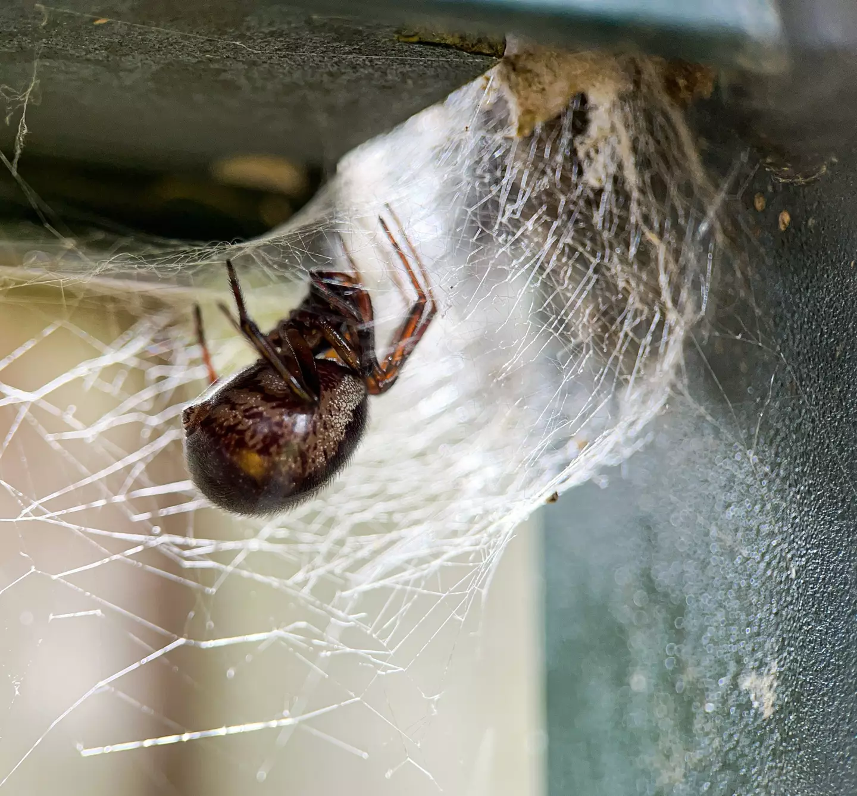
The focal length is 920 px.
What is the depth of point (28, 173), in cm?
4.8
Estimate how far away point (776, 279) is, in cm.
4.2
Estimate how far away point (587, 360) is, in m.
0.050
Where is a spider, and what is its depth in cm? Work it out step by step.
Location: (297, 391)
Edges: (210, 498), (413, 247)
Size in pixels = √((413 − 210)² + (498 − 247)²) = 323 px
Real size ≈ 1.6 cm
Depth = focal length × real size ÷ size in pixels = 920 × 1.6 ÷ 323 = 4.6 cm
